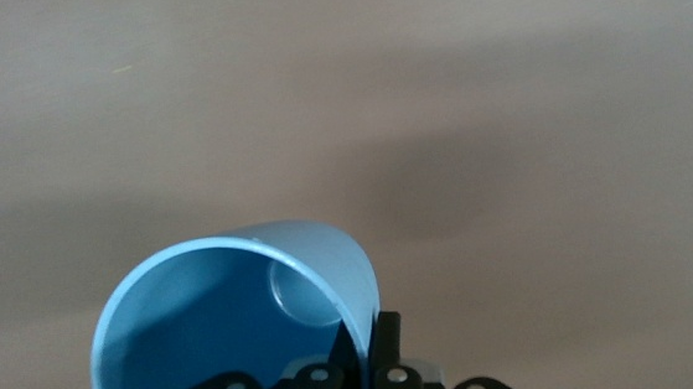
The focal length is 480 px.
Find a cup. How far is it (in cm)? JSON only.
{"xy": [234, 307], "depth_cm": 19.0}
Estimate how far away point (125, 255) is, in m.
0.331
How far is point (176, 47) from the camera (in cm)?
31.1
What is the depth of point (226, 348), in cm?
17.9
